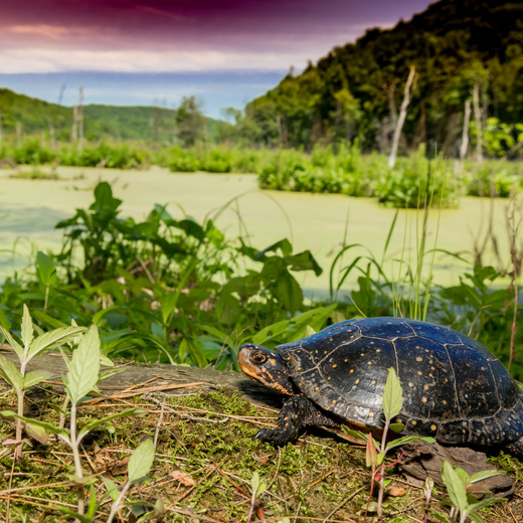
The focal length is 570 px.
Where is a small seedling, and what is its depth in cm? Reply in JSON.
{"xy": [75, 396], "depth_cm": 20.0}
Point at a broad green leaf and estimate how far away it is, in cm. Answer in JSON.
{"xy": [83, 366], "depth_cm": 19.9}
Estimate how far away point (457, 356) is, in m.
0.27
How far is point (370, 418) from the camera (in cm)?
24.6
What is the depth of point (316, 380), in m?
0.26
